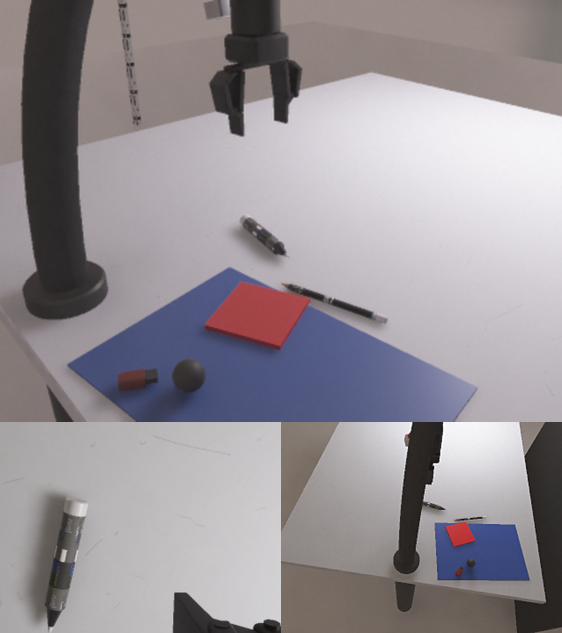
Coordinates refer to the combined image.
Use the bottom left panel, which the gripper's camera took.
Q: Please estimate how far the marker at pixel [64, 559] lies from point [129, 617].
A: 83 millimeters
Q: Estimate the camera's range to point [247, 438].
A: 279 millimeters
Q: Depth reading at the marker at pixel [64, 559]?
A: 261 millimeters
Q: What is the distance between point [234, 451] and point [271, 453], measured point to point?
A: 29 millimeters
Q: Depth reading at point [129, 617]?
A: 300 millimeters
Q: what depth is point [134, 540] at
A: 285 millimeters
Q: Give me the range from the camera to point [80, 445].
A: 261 millimeters
